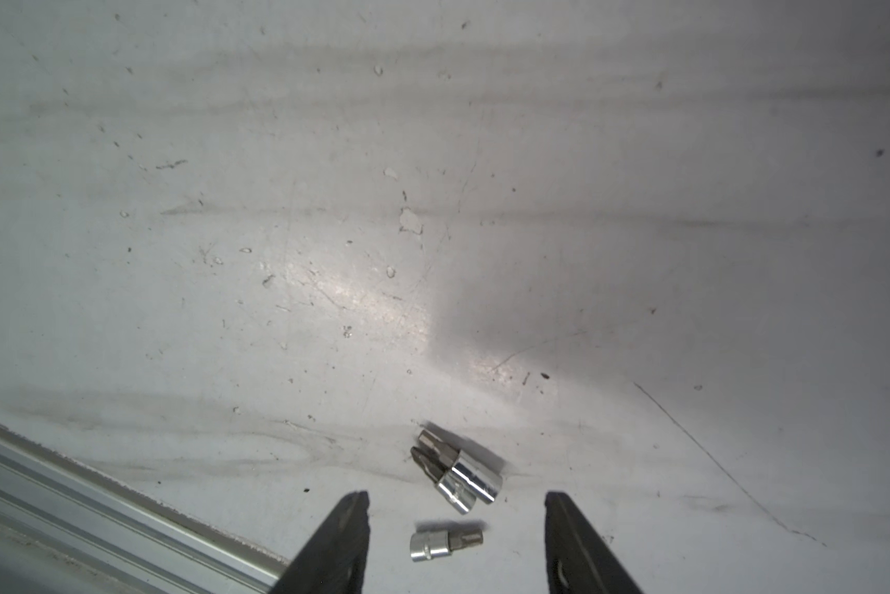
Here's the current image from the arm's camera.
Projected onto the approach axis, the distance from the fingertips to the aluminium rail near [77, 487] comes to 6.5 centimetres.
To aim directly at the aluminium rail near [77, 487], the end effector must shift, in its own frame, down.
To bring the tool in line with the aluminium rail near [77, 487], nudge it left.
